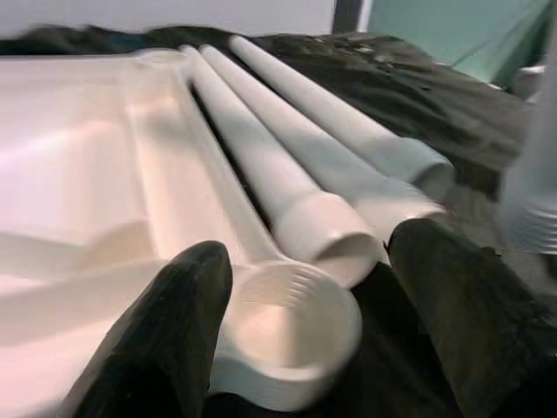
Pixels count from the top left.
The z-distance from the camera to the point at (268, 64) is 38 cm.
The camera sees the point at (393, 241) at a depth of 10 cm.
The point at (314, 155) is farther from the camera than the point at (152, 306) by 15 cm.
